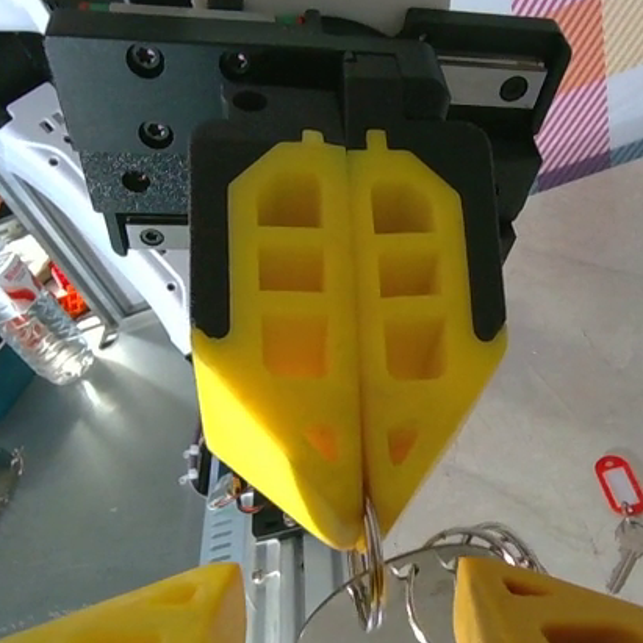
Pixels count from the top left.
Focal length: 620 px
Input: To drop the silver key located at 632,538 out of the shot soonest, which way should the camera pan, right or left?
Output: Left
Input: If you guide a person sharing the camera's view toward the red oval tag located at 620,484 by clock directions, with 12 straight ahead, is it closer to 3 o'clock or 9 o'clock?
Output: 3 o'clock
